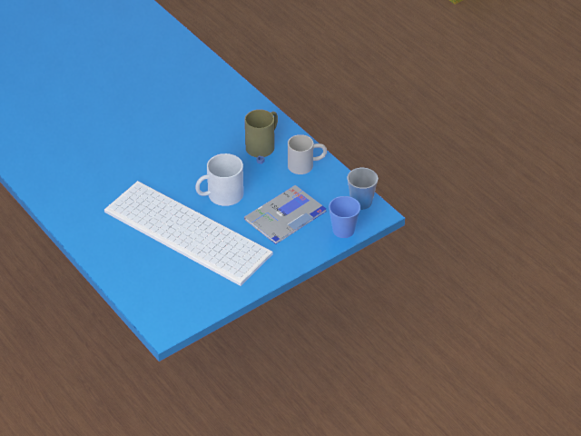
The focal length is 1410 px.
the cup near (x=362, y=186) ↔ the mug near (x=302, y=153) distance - 0.2 m
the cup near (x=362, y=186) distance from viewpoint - 3.6 m
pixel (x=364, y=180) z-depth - 3.6 m
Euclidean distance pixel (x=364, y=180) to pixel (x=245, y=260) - 0.4 m
